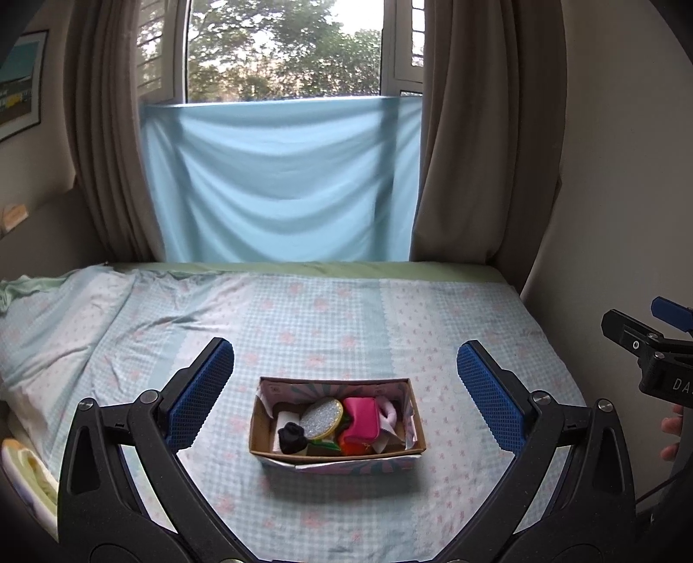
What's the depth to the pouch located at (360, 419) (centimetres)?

44.7 cm

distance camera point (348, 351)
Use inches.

27.1 in

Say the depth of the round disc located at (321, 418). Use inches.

18.5 in

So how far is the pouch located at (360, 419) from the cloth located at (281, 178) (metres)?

0.950 m

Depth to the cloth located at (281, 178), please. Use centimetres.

106.2 cm

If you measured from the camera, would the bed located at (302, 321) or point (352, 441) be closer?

Point (352, 441)

